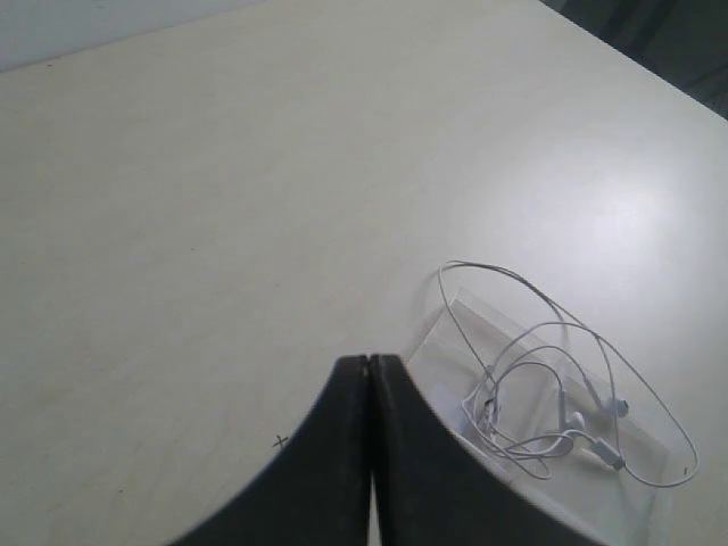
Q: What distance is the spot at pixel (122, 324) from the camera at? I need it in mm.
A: Somewhere near 365 millimeters.
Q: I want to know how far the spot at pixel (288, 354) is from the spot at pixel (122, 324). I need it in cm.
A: approx 10.9 centimeters
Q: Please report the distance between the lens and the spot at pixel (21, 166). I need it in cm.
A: Looks like 42.5 centimeters.
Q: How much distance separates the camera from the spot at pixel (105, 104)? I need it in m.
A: The camera is 0.489 meters from the spot at pixel (105, 104).
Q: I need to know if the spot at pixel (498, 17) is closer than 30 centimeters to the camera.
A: no
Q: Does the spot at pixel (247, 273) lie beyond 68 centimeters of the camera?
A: no
